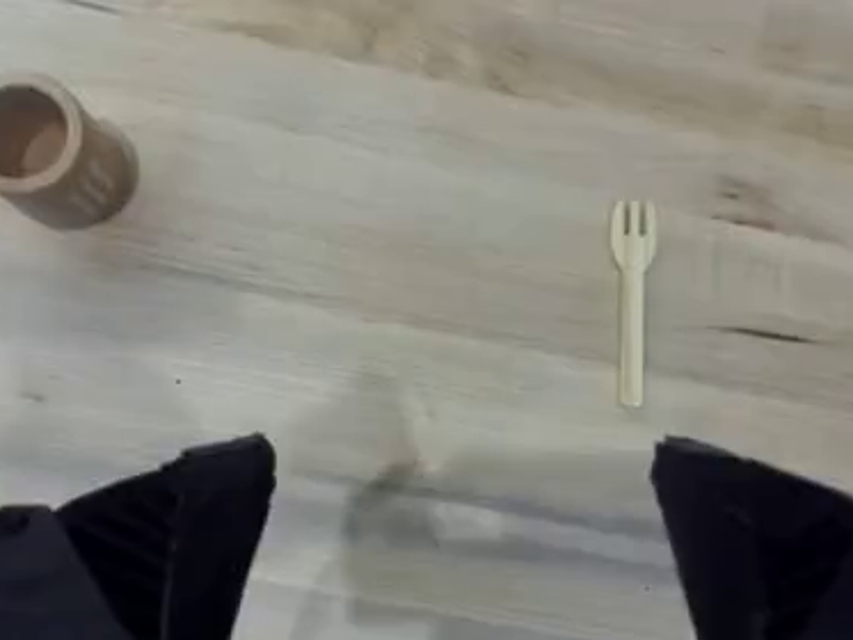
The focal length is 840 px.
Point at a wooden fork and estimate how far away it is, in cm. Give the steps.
Position in the image: (632, 298)
Edge pixels: (633, 202), (633, 408)
Size in pixels = 408 - 202 = 206 px
Physical size: about 11.3 cm
Distance from the camera = focal length * physical size / size in pixels = 840 * 11.3 / 206 = 46.1 cm
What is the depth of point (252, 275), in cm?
43.9
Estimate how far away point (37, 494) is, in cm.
42.2
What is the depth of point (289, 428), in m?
0.434
